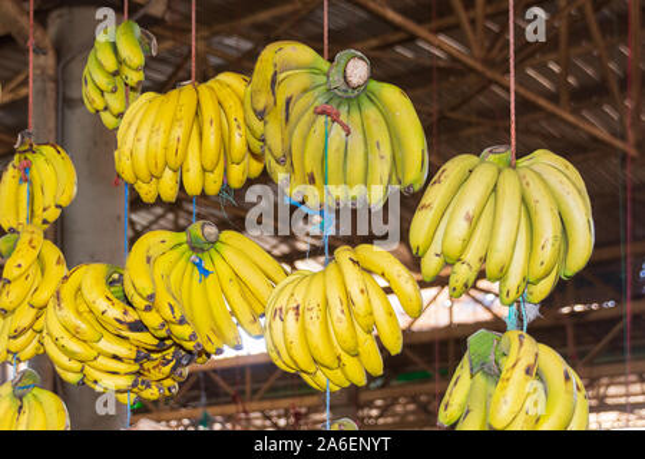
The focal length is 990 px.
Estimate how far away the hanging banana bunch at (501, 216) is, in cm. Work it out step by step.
Edges: (409, 225), (594, 225)
Actual size ≈ 34.6 cm
Apparent size = 594 - 409 = 185 px
Depth = focal length · actual size / apparent size = 990 · 34.6 / 185 = 185.2 cm
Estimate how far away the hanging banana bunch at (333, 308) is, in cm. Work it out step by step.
Edges: (264, 313), (421, 313)
Actual size ≈ 30.5 cm
Apparent size = 421 - 264 = 157 px
Depth = focal length · actual size / apparent size = 990 · 30.5 / 157 = 192.3 cm
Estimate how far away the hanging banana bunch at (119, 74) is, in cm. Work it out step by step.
Edges: (146, 29), (106, 128)
Actual size ≈ 28.6 cm
Apparent size = √((146 - 106)² + (128 - 29)²) = 107 px
Depth = focal length · actual size / apparent size = 990 · 28.6 / 107 = 264.6 cm
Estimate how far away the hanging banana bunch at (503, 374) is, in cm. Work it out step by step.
Edges: (440, 403), (588, 403)
Actual size ≈ 25.4 cm
Apparent size = 588 - 440 = 148 px
Depth = focal length · actual size / apparent size = 990 · 25.4 / 148 = 169.9 cm
